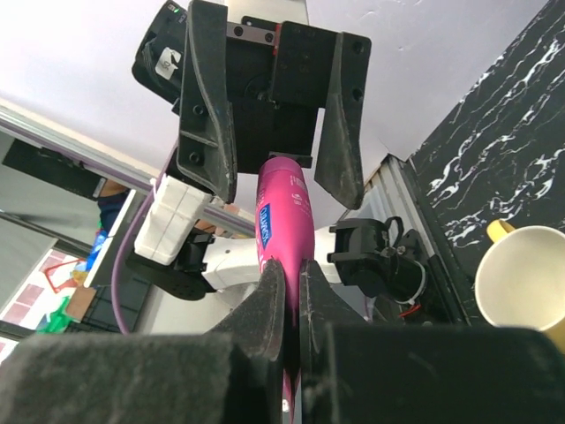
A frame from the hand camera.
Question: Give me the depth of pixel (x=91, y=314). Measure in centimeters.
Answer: I'd estimate 234.5 cm.

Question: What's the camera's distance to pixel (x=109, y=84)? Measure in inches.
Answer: Estimated at 27.6 in.

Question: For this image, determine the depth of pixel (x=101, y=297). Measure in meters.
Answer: Roughly 2.409 m from the viewpoint.

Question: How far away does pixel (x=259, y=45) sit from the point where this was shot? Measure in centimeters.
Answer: I'd estimate 24.8 cm.

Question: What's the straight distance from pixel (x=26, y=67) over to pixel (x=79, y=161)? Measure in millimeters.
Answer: It's about 179 mm.

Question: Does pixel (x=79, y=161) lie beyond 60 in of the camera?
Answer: no

